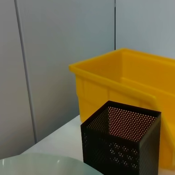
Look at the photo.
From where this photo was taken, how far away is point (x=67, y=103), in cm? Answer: Around 60.2 centimeters.
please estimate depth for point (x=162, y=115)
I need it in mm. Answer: 344 millimeters.
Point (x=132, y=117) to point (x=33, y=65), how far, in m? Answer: Around 0.213 meters, point to point.
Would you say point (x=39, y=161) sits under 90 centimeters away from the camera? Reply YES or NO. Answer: YES
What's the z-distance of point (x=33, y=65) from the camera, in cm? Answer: Close to 48.7 centimeters.
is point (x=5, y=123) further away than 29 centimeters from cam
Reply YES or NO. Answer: YES
